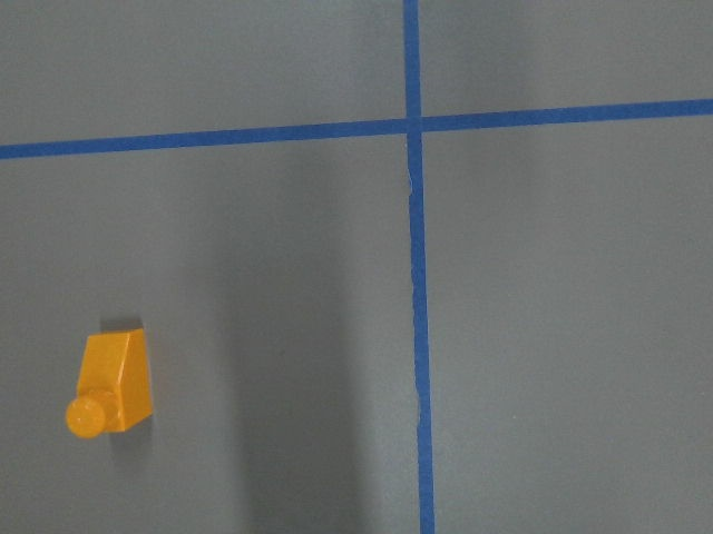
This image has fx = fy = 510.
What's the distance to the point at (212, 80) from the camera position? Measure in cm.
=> 36.0 cm
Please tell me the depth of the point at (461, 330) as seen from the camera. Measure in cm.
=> 35.0 cm
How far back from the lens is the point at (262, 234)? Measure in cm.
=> 36.1 cm
